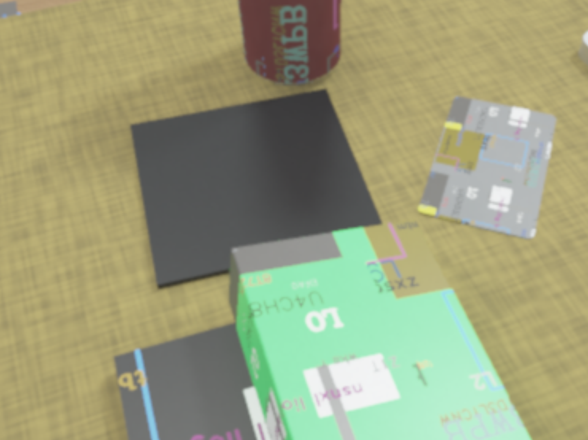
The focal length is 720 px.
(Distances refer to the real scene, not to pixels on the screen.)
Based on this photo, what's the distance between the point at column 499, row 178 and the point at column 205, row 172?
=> about 0.141 meters
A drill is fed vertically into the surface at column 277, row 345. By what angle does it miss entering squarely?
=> about 9 degrees
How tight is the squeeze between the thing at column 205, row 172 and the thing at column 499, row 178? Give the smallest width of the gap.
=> about 0.019 meters
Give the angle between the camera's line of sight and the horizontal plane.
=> about 50 degrees
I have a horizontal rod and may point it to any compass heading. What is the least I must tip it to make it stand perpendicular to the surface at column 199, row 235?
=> about 90 degrees
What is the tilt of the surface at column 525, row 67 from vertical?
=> about 90 degrees
